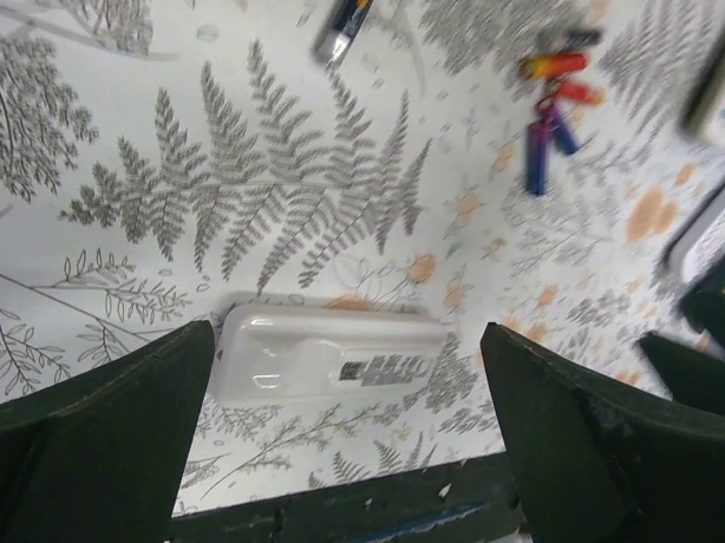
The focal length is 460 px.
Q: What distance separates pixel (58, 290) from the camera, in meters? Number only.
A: 0.160
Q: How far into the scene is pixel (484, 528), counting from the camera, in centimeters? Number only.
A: 47.3
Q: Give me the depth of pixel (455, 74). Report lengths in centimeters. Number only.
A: 21.9
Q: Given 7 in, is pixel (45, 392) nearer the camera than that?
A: yes
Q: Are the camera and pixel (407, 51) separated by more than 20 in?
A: no
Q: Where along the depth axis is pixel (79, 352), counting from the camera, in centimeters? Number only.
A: 17.3
